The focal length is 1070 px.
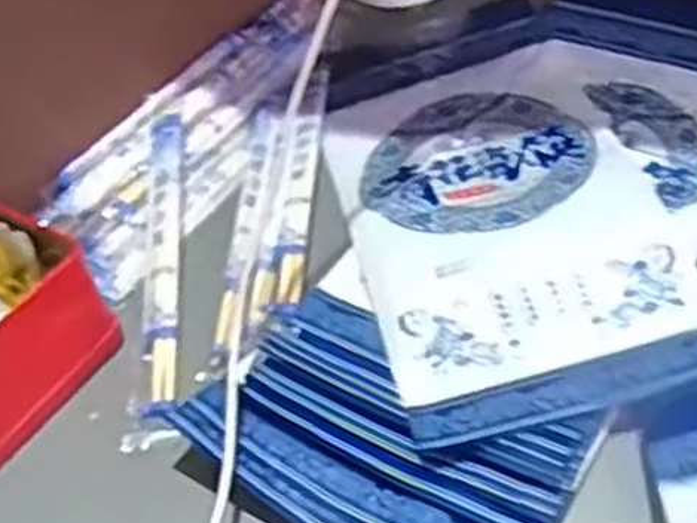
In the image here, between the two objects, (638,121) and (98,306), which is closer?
(98,306)

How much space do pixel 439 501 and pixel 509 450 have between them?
0.036m

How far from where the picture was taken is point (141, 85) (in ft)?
2.055

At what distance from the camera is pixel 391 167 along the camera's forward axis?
588 millimetres

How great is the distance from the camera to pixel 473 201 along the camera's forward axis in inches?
21.33

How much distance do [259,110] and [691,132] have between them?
249 mm

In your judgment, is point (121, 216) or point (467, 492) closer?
point (467, 492)

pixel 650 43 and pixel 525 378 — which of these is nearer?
pixel 525 378

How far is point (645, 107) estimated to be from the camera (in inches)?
23.00

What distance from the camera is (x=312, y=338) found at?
0.497 meters

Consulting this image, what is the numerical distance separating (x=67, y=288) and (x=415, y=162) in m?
0.200

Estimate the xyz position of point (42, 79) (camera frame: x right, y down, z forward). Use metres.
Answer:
(-0.160, -0.095, 0.566)

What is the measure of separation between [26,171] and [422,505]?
294 millimetres

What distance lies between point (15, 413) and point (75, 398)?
30mm

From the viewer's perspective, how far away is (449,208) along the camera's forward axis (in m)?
0.541

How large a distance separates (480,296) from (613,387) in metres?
0.077

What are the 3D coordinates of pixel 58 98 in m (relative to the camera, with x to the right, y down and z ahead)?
(-0.156, -0.088, 0.581)

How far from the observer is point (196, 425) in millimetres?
466

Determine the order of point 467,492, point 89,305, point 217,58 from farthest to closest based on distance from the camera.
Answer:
point 217,58, point 89,305, point 467,492

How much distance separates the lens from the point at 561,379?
462 mm

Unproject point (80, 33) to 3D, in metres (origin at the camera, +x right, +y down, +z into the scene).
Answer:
(-0.142, -0.121, 0.574)

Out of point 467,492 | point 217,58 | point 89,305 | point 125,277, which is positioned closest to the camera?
point 467,492

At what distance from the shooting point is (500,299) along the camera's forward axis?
0.493 m
